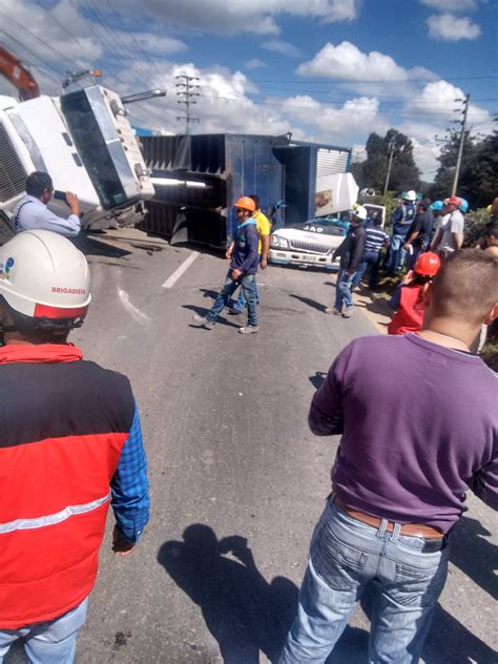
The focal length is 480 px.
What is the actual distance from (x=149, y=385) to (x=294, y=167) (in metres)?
10.4

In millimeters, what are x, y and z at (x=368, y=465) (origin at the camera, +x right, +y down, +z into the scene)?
(404, 454, 1639)

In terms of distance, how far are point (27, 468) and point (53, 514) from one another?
170 mm

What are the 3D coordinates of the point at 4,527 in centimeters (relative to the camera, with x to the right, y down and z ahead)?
(-65, 52, 128)

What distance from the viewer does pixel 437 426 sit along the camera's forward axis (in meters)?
1.48

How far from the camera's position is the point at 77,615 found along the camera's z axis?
4.97 feet

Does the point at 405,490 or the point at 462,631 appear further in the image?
the point at 462,631

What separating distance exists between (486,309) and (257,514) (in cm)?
227

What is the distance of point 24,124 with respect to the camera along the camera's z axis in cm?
861

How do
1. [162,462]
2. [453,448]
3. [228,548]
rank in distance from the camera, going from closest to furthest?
[453,448] < [228,548] < [162,462]

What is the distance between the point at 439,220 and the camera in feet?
31.4

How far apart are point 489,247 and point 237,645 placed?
14.4 feet

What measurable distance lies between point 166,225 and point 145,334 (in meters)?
8.48

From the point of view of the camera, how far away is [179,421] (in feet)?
14.4

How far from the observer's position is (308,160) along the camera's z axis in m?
13.3

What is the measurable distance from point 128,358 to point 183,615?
3567 mm

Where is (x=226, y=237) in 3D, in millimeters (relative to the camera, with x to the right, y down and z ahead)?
(-580, -2413, 12406)

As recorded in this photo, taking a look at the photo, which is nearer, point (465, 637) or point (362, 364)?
point (362, 364)

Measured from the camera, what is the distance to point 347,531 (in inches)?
66.7

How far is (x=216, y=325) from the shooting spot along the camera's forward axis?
7371 mm

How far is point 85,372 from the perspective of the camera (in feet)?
4.42

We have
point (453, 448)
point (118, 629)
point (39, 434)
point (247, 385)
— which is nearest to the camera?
point (39, 434)

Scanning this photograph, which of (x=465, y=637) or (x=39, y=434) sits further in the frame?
(x=465, y=637)
